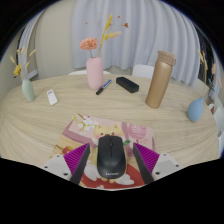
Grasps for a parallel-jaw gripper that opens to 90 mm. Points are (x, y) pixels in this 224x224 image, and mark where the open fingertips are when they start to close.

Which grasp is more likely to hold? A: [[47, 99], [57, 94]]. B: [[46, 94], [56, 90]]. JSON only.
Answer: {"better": "A", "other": "off_balance"}

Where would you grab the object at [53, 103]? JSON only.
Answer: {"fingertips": [[46, 99], [57, 94]]}

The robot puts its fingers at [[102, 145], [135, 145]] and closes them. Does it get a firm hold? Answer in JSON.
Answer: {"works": false, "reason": "finger_hits_object"}

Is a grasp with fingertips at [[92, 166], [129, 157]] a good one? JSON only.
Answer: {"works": true}

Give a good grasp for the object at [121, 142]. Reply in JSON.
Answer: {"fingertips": [[93, 153], [128, 153]]}

